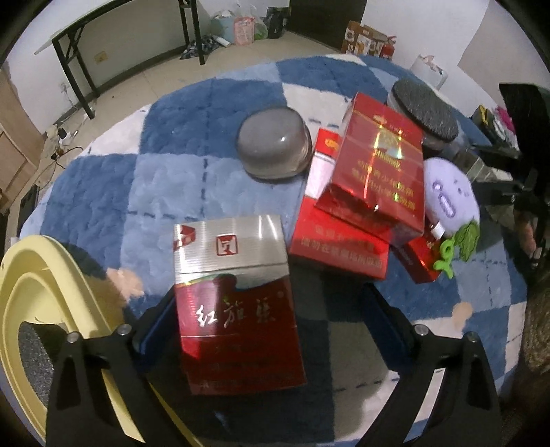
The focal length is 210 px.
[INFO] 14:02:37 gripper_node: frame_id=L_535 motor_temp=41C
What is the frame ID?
The frame ID is L_535.

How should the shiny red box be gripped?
Gently, by its sides

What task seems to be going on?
A gripper seems to be picking up or sorting small items.

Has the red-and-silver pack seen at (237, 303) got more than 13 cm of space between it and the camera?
No

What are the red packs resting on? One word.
Cloth

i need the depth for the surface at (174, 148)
15.0 cm

